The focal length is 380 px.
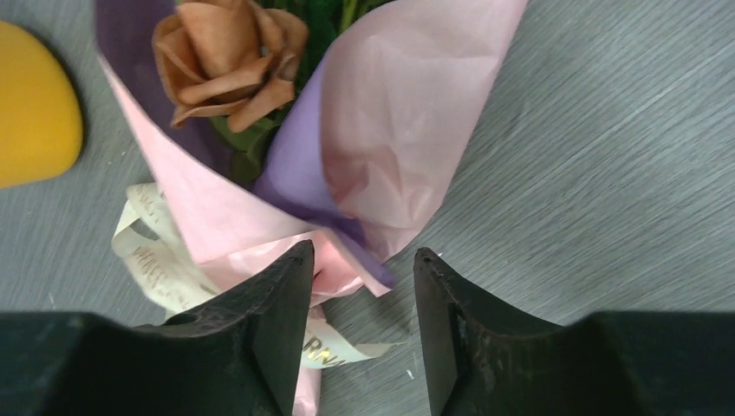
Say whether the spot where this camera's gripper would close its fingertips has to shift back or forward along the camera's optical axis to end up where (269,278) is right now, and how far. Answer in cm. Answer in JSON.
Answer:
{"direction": "back", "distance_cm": 4.7}

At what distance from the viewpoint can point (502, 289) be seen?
0.223m

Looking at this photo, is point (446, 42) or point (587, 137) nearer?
point (446, 42)

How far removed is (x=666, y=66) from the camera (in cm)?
16.0

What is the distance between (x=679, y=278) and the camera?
0.611ft

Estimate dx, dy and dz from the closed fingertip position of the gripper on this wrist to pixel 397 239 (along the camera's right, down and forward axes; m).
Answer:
(0.015, -0.003, 0.017)

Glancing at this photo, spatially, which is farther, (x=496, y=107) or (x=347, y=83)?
(x=496, y=107)

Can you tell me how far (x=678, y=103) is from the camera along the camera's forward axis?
6.41 inches

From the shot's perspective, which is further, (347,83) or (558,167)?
(558,167)

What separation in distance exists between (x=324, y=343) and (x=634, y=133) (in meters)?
0.181

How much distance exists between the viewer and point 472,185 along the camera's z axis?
0.681ft

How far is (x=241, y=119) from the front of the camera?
0.406ft

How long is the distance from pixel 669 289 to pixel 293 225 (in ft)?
0.629

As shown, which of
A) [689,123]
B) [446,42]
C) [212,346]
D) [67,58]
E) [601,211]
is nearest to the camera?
[212,346]

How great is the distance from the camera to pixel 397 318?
0.258m

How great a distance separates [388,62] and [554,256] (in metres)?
0.149

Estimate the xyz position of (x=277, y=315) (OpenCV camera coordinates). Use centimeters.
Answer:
(-2.3, 2.6, 9.2)

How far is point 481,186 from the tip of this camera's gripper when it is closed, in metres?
0.091

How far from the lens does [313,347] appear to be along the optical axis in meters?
0.189

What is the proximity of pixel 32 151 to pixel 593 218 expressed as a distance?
370 mm

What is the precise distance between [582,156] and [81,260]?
44.5 cm

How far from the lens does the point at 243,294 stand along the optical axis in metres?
0.091

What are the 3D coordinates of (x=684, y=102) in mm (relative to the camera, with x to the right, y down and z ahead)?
(137, -47, 162)

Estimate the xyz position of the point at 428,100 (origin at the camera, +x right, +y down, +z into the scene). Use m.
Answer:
(0.019, -0.035, 0.121)

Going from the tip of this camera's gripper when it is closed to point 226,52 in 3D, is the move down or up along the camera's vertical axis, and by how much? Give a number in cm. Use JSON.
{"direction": "up", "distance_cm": 6.6}

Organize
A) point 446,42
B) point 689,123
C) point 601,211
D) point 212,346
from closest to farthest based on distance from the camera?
point 212,346, point 446,42, point 689,123, point 601,211

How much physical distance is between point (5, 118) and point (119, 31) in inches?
6.73
